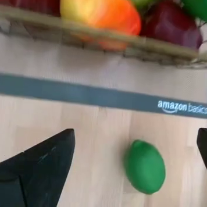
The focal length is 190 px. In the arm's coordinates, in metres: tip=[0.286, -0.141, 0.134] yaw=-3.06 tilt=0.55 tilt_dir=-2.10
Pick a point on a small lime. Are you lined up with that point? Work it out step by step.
Small lime: pixel (145, 167)
Going straight down, the gripper lands at: (90, 126)
Offset right in the image ~ 0.057 m
Offset up in the image ~ -0.045 m
Image right, in the arm's axes = (cos(yaw), sin(yaw)) = (cos(-3.06), sin(-3.06)) = (-0.997, -0.082)
Image up, in the arm's axes = (-sin(yaw), cos(yaw)) = (0.082, -0.997)
Move = offset right * image right + offset up * image up = 0.057 * (-0.997, -0.082) + (-0.045) * (0.082, -0.997) = (-0.061, 0.040) m
Target = tip + move = (0.286, -0.141) + (-0.061, 0.040) = (0.225, -0.101) m
Length of the move = sqrt((-0.061)**2 + 0.040**2) = 0.073 m
Lined up (within 0.02 m)? 0.073 >= 0.02, so no
